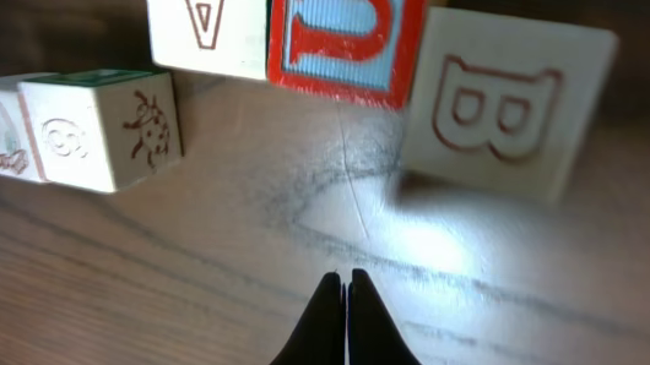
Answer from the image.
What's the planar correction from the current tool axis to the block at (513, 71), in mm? For the TCP to aim directly at the block at (513, 71), the required in-plane correction is 29 millimetres right and 57 millimetres up.
